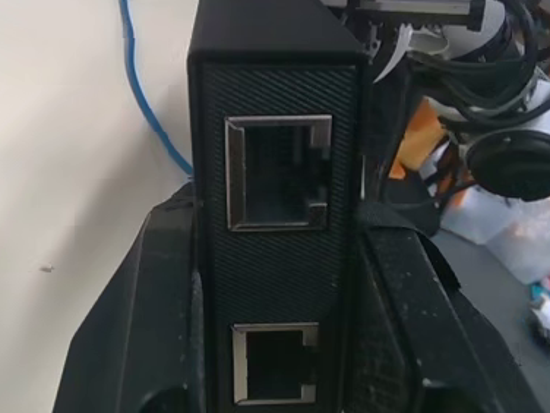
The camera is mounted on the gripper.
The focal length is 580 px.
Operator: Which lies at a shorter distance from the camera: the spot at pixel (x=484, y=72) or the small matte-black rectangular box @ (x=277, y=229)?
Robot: the small matte-black rectangular box @ (x=277, y=229)
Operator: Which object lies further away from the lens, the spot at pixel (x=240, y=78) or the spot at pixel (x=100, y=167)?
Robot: the spot at pixel (x=100, y=167)
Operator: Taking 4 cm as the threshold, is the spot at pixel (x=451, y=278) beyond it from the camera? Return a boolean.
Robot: true
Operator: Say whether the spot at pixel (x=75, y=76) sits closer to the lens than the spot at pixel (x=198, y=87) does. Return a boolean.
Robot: false
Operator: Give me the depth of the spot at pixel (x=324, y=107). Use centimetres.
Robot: 7.2 cm
